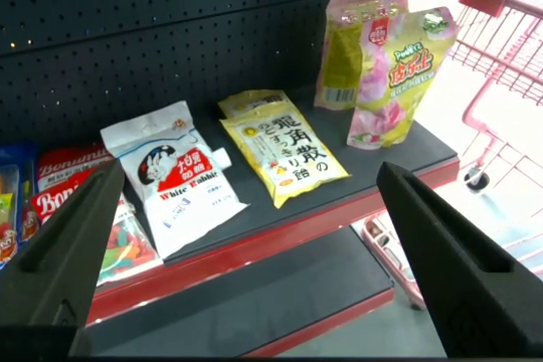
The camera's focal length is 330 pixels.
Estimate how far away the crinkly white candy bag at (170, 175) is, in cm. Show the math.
Real size ~ 13.7 cm
Edge pixels: (137, 192), (219, 151)
Size in pixels = sqrt((219 - 137)**2 + (192 - 151)**2) = 92 px
Depth = focal length * real size / size in pixels = 330 * 13.7 / 92 = 49.1 cm
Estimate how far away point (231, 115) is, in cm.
58.3
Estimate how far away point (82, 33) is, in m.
0.450
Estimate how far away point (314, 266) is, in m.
0.828
